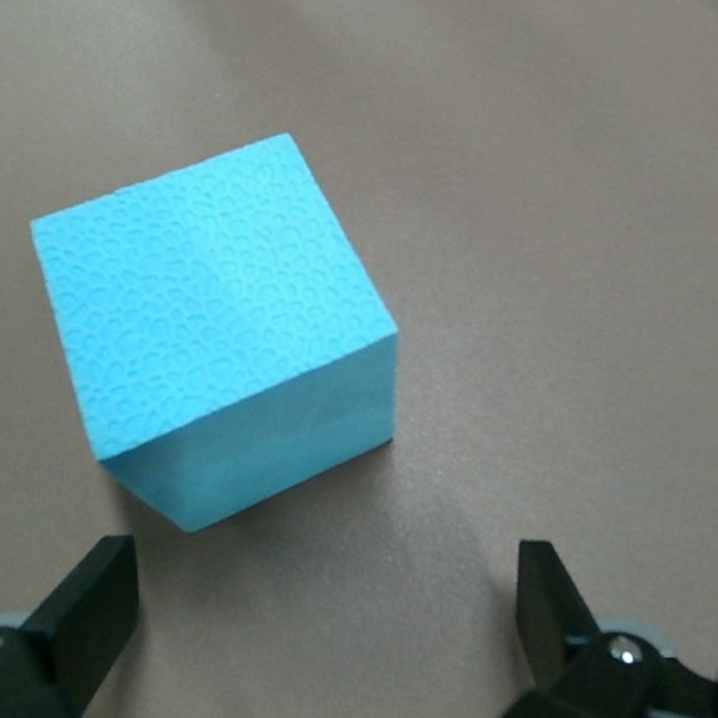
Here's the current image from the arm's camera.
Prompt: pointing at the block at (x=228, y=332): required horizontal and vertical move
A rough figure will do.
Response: Shift 18 mm to the left and 61 mm up.

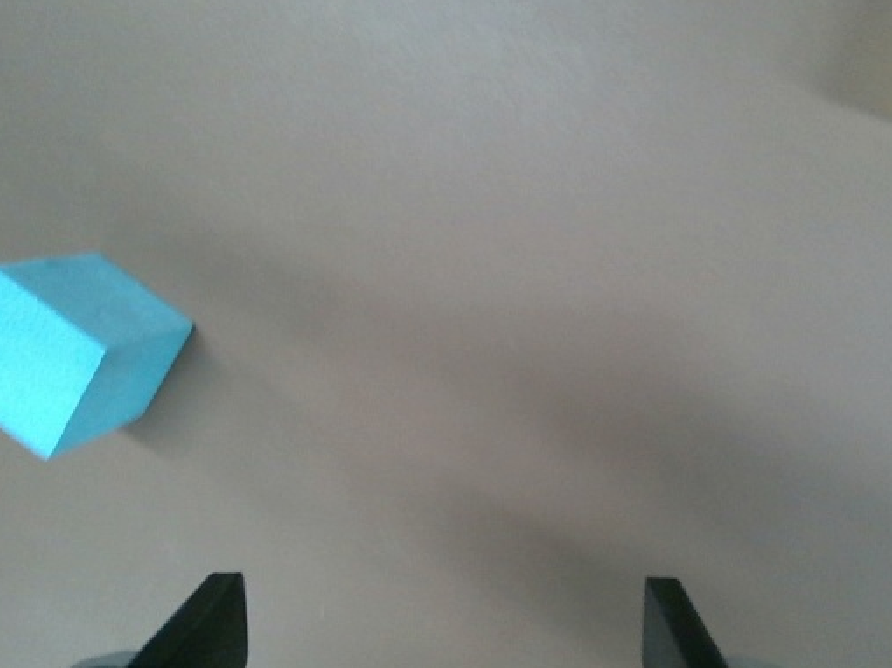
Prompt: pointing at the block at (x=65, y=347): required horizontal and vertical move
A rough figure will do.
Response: Shift 163 mm to the left and 46 mm up.

